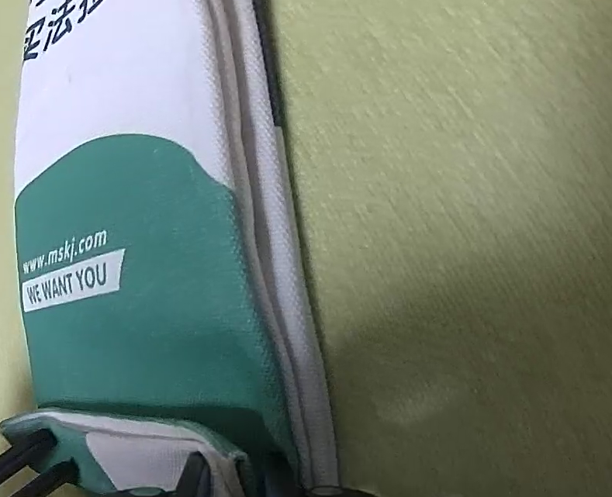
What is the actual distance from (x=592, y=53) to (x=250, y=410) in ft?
0.384

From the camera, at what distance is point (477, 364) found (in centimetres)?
11.7

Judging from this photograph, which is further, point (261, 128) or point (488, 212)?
point (261, 128)

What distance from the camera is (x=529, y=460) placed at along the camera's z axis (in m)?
0.107

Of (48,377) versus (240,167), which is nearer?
(240,167)

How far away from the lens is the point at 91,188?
19.0 centimetres

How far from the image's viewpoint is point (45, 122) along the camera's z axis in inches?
8.59

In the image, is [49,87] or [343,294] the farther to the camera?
[49,87]

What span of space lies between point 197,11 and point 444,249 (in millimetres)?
96

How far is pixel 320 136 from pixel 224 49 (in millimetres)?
38

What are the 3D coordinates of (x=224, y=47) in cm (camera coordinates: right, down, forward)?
(-2.1, -5.6, 15.7)

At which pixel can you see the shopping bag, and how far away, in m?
[135, 260], 0.180 m

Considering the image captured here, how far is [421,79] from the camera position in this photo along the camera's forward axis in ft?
0.420

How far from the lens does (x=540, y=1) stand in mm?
109

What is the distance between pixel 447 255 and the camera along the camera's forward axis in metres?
0.123

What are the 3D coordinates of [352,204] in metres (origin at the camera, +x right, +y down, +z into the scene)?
(0.011, -0.011, 0.141)

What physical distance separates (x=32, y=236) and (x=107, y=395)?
7.8 cm

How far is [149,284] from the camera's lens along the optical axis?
176 millimetres
